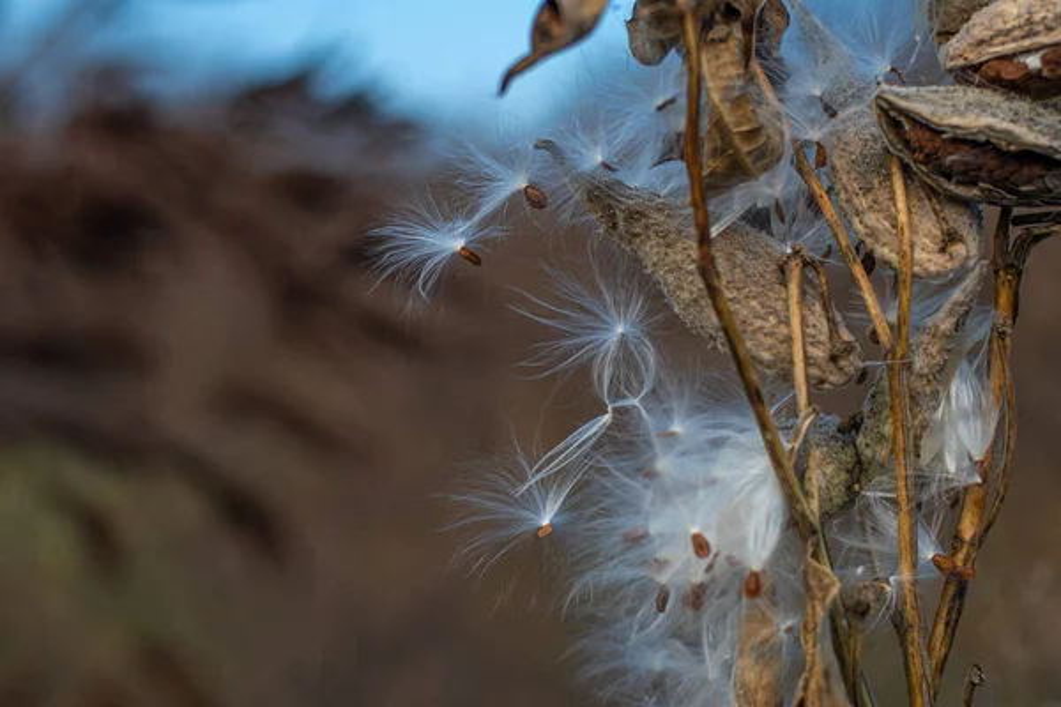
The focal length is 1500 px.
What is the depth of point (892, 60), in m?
0.368
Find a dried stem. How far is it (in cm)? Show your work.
Pixel: (978, 492)
Edges: (936, 693), (1010, 209)
Apparent span = √((1010 − 936)² + (693 − 209)²) = 490 px
Actual span ≈ 11.3 cm
Distance = focal length × actual span / apparent span = 1500 × 11.3 / 490 = 34.6 cm
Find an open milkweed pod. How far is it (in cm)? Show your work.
Pixel: (736, 274)
Edges: (538, 144), (856, 373)
Apparent span = √((856 − 538)² + (373 − 144)²) = 392 px
Actual span ≈ 8.7 cm
Distance = focal length × actual span / apparent span = 1500 × 8.7 / 392 = 33.3 cm
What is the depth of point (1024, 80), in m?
0.306
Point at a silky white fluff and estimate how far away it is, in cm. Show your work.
Pixel: (600, 327)
Edges: (566, 273), (635, 396)
Apparent span = √((635 − 566)² + (396 − 273)²) = 141 px
Actual span ≈ 3.7 cm
Distance = focal length × actual span / apparent span = 1500 × 3.7 / 141 = 39.4 cm
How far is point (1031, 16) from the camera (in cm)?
30.5
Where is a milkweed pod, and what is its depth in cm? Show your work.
Pixel: (877, 204)
Edges: (830, 136), (964, 267)
Apparent span = √((964 − 830)² + (267 − 136)²) = 187 px
Actual span ≈ 4.1 cm
Distance = focal length × actual span / apparent span = 1500 × 4.1 / 187 = 32.9 cm
